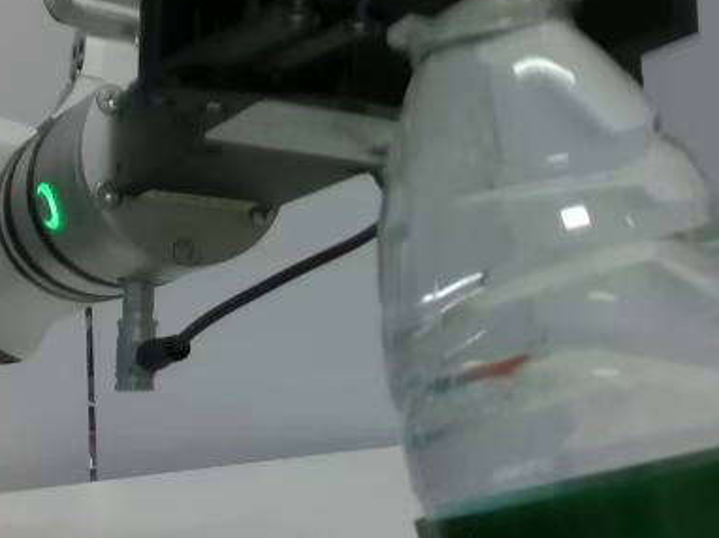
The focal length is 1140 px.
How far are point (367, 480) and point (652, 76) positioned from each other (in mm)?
362

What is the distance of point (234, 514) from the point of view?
2.307 ft

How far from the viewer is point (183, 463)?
82.1 centimetres

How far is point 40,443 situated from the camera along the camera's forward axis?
31.07 inches

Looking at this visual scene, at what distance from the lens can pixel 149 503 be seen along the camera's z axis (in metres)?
0.723

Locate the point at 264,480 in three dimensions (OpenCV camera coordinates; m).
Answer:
(-0.063, 0.140, 0.763)

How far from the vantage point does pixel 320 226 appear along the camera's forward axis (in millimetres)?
825

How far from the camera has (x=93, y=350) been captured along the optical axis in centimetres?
79.2

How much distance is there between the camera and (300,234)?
0.822 m

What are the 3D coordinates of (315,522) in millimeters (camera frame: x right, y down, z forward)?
(-26, 151, 691)

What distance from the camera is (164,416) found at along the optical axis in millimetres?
814

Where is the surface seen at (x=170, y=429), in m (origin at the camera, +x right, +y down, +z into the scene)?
(-0.133, 0.113, 0.816)

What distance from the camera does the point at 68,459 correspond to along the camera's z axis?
0.796m
